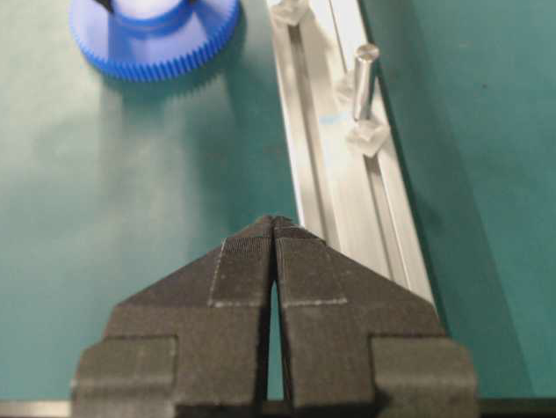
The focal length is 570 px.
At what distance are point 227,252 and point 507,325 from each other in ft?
0.73

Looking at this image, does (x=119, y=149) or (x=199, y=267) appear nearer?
(x=199, y=267)

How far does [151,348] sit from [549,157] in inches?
12.53

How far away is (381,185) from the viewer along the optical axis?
32.1 cm

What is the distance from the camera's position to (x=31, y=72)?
1.326ft

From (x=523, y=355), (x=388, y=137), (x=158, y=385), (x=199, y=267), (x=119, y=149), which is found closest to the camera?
(x=158, y=385)

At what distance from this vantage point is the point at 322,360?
0.08 metres

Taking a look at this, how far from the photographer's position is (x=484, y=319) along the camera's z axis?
29.9cm

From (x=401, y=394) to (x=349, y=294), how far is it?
0.03m

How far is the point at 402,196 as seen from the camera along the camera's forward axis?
0.31 metres

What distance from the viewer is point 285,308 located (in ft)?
0.34

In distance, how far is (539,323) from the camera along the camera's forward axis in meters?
0.30

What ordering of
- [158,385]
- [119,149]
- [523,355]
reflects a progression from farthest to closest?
[119,149] > [523,355] > [158,385]

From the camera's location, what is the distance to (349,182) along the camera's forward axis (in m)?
0.32

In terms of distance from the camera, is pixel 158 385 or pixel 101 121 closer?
pixel 158 385

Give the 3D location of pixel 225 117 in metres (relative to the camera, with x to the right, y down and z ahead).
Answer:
(-0.034, -0.059, 0.372)

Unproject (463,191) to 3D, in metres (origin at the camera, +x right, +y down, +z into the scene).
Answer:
(0.108, -0.010, 0.334)

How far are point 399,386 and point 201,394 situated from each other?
0.088 feet

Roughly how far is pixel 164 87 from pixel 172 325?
1.057 feet

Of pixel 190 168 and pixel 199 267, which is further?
pixel 190 168

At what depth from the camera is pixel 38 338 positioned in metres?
0.31

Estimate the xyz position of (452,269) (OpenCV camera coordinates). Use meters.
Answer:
(0.096, 0.033, 0.313)

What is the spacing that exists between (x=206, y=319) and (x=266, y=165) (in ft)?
0.87
